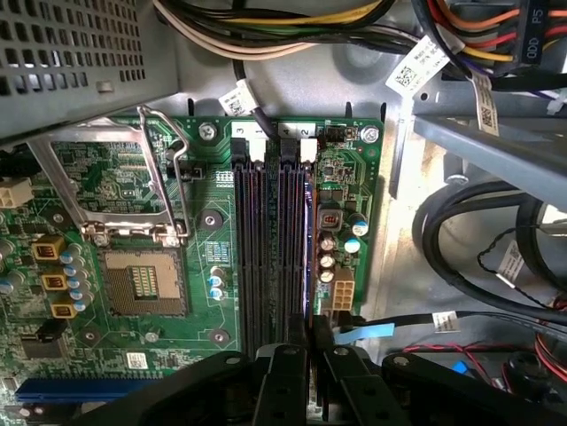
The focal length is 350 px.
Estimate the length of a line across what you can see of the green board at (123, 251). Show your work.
True span ≈ 11.5 cm
Edges: (14, 251), (236, 251)
Span in the image = 236 - 14 = 222 px
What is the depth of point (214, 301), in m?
0.193
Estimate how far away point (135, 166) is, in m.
0.161
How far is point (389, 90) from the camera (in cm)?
15.9
